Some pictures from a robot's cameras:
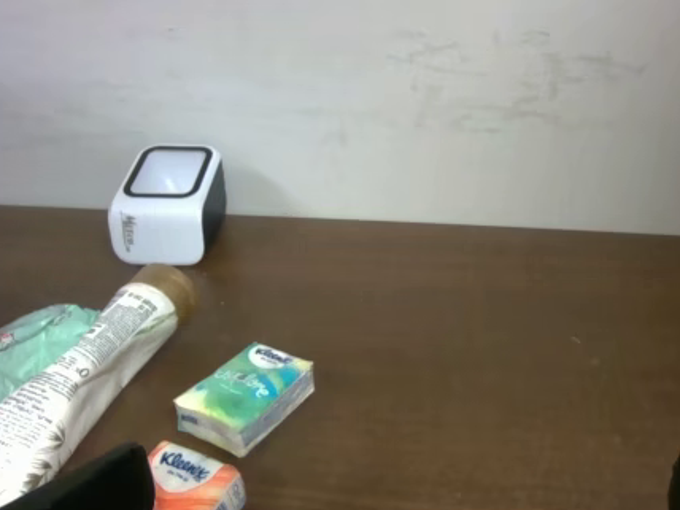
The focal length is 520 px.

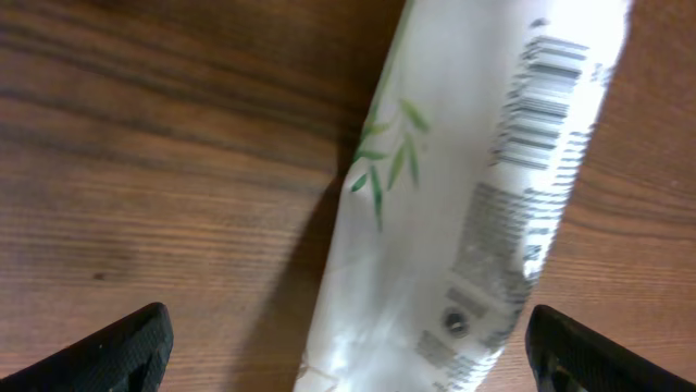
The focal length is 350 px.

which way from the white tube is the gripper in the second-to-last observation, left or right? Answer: right
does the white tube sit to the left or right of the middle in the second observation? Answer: right
